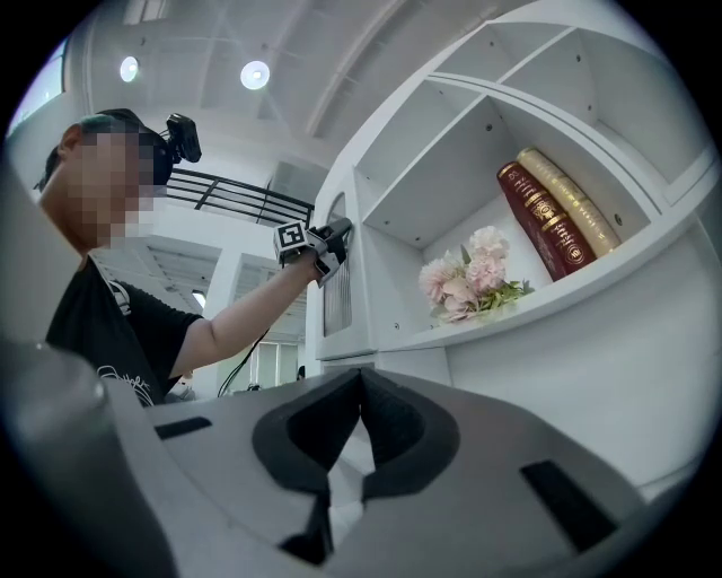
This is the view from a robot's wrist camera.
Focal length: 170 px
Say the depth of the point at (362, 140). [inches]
52.2 inches
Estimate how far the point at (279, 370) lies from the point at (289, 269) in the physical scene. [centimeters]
669.7 centimeters
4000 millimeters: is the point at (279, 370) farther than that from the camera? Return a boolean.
True
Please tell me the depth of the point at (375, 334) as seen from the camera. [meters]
0.299 meters
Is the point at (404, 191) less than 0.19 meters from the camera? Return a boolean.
False
